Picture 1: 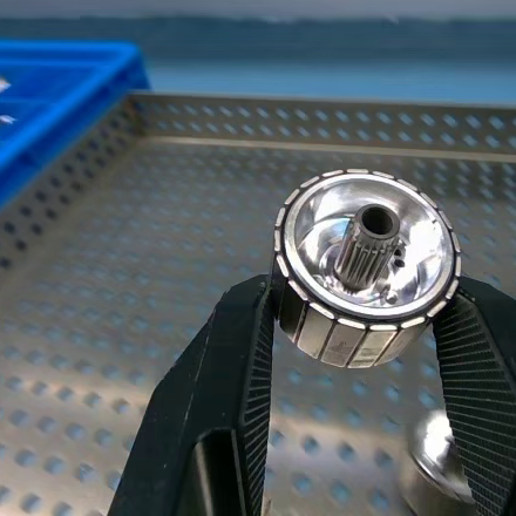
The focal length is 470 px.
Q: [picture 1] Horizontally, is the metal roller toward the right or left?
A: Right
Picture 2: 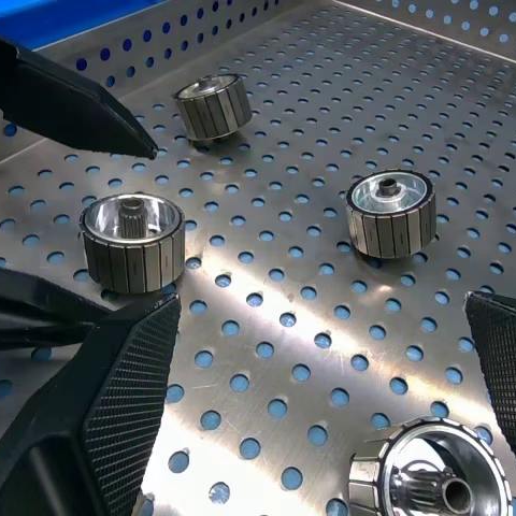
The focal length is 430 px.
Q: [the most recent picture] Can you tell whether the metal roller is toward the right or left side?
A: Left
